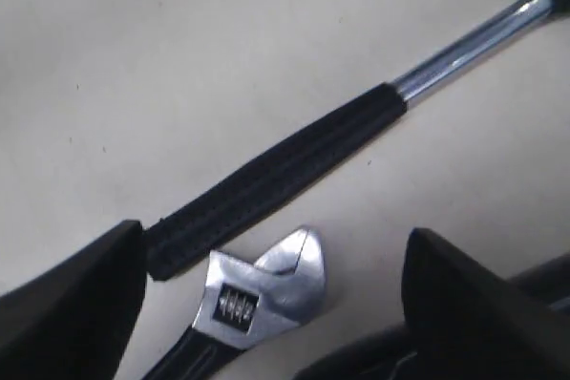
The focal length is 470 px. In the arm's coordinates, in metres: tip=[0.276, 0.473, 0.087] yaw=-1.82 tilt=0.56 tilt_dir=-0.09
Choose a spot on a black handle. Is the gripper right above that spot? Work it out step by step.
Black handle: at (196, 357)
Where the gripper would land: (281, 256)
Offset right in the picture: about -0.036 m
Offset up in the picture: about -0.042 m
Picture right, in the arm's axes = (cos(yaw), sin(yaw)) = (cos(-1.82), sin(-1.82)) = (-0.247, -0.969)
Picture up, in the arm's axes = (-sin(yaw), cos(yaw)) = (0.969, -0.247)
Move = offset right * picture right + offset up * picture up = -0.036 * (-0.247, -0.969) + (-0.042) * (0.969, -0.247) = (-0.032, 0.045) m
Target = tip + move = (0.276, 0.473) + (-0.032, 0.045) = (0.244, 0.518) m
Length of the move = sqrt((-0.032)^2 + 0.045^2) = 0.055 m
Lined up (within 0.02 m)? 0.055 >= 0.02, so no
